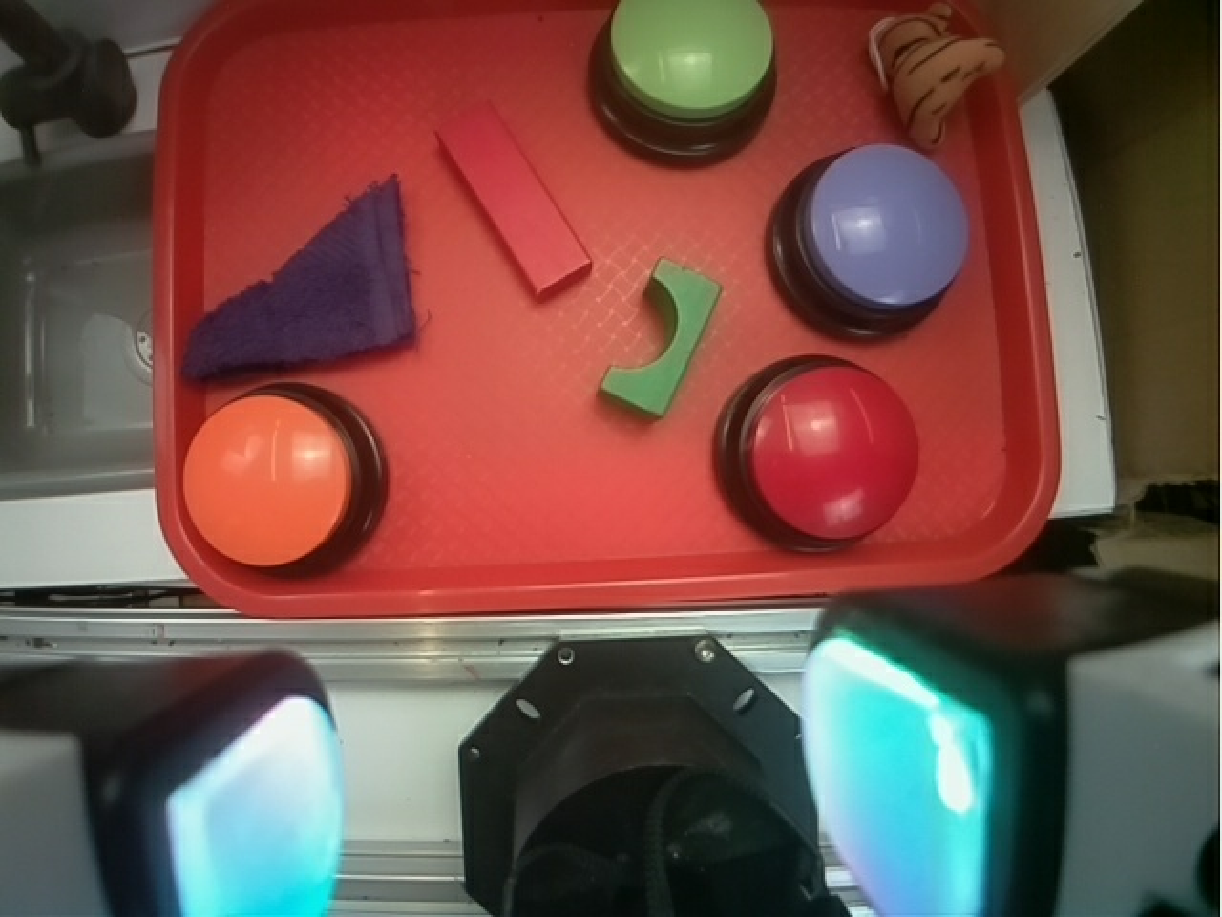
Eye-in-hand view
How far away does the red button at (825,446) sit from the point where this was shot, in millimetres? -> 250
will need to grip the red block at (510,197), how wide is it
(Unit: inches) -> 1.2
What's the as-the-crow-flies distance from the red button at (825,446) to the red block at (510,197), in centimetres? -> 17.4
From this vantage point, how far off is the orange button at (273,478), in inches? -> 9.8
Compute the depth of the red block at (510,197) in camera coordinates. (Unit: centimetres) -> 28.1
